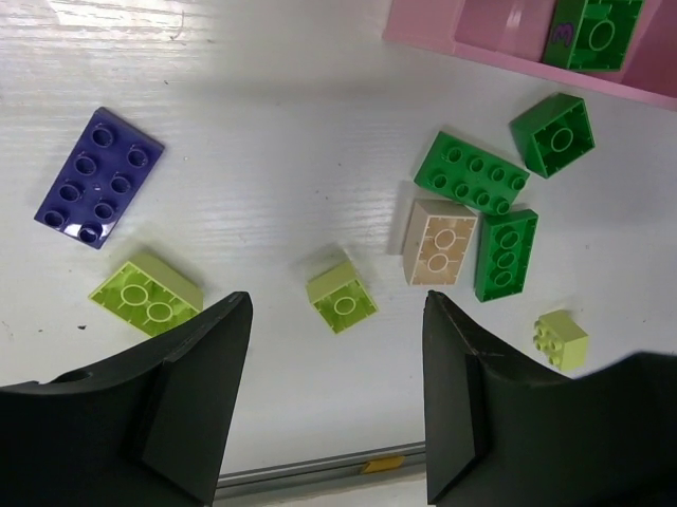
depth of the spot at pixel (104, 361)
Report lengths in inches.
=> about 3.5 in
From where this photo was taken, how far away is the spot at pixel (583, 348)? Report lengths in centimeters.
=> about 30.6 cm
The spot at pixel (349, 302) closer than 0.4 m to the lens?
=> yes
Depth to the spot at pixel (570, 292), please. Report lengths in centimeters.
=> about 31.7 cm
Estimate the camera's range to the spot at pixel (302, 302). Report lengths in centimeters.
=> about 26.6 cm
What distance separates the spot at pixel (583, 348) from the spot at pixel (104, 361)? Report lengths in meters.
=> about 0.322 m
